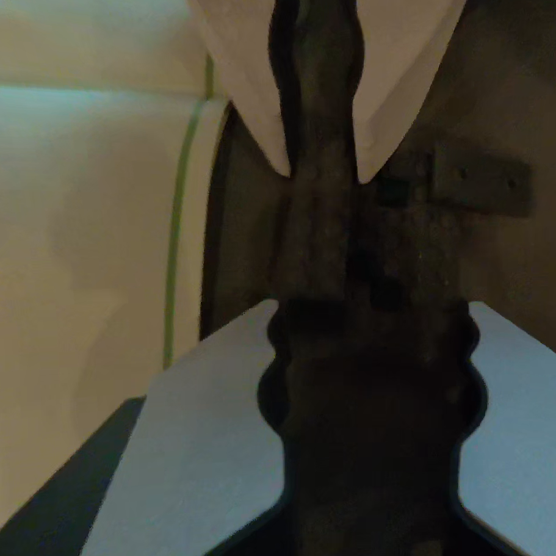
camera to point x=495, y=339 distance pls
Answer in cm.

10.1 centimetres from the camera.

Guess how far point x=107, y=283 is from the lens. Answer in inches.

Roughly 5.8 inches.

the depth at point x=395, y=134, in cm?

Somewhere near 13.4 centimetres.

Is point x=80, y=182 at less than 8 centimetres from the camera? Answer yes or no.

No

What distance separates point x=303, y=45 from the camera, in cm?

Approximately 17.1 centimetres.

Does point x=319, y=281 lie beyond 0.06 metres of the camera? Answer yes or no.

Yes

